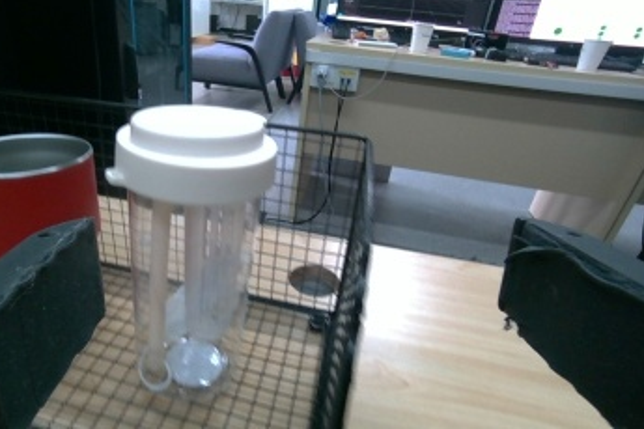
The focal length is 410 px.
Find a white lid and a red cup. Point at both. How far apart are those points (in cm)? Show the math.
White lid: pixel (196, 152), depth ≈ 19.3 cm
Red cup: pixel (21, 176), depth ≈ 23.0 cm
Offset in the image plane ≈ 10.7 cm
Depth offset = 23.0 - 19.3 = 3.7 cm
Total distance = sqrt(offset in the image plane^2 + depth offset^2) = sqrt(10.7^2 + 3.7^2) = 11.3 cm
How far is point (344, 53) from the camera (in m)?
1.432
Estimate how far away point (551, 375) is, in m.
0.314
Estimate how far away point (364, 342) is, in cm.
33.2
